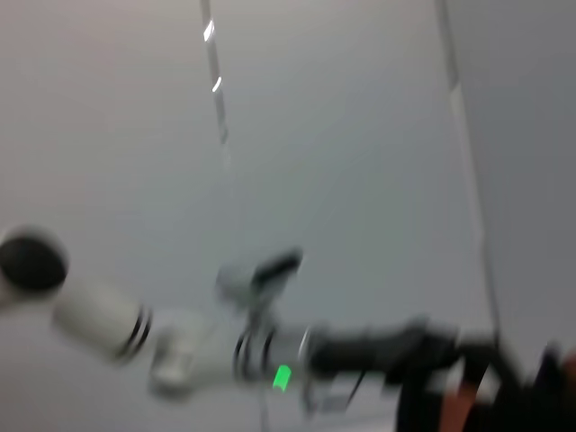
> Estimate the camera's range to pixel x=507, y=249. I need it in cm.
Around 89.4 cm.
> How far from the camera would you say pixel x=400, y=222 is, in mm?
Around 910 mm.
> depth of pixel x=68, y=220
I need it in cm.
Around 80.8 cm.
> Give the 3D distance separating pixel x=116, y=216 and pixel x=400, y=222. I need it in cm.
Around 45.2 cm.
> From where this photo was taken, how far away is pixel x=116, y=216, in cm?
Around 82.2 cm.
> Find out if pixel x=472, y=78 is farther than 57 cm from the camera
Yes.
